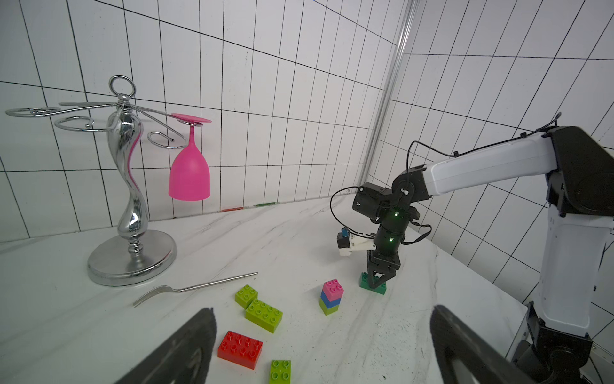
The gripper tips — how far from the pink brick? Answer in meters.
around 0.371 m
